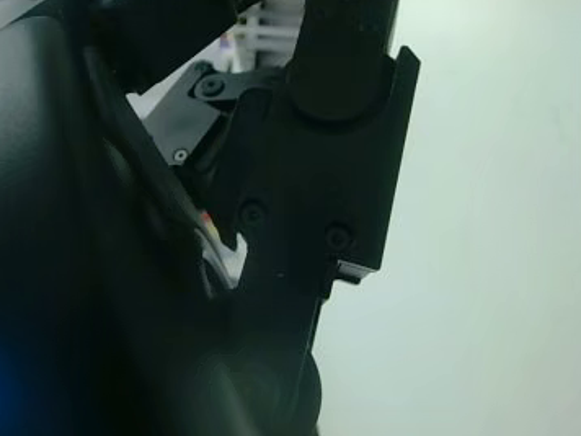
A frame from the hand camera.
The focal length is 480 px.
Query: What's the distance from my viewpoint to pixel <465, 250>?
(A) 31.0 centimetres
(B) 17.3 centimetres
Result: A
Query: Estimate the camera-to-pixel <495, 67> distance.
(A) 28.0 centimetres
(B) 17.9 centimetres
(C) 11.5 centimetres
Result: A
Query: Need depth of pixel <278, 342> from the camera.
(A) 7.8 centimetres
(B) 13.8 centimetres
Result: A
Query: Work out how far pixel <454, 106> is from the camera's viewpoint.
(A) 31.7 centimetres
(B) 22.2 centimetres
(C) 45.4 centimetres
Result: A
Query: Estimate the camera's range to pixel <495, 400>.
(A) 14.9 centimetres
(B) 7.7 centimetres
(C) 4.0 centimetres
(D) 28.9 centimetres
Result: D
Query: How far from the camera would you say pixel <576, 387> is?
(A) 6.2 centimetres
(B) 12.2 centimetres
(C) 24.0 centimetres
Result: C
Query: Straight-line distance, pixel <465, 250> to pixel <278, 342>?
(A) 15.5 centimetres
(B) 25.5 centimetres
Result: B
